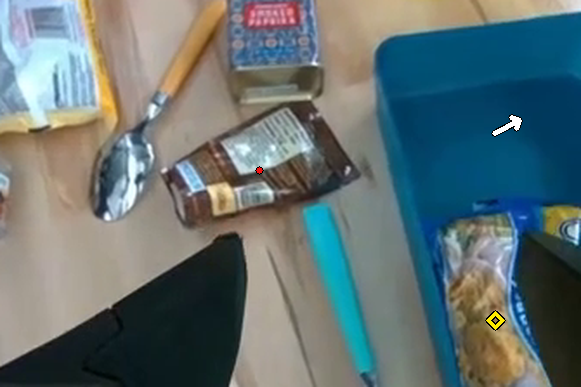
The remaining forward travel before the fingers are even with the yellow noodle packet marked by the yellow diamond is 185mm.
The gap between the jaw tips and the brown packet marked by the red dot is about 280mm.
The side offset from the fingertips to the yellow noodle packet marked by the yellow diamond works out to 79mm right.
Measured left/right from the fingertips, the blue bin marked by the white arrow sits 121mm right.
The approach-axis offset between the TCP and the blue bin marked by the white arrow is 313mm.
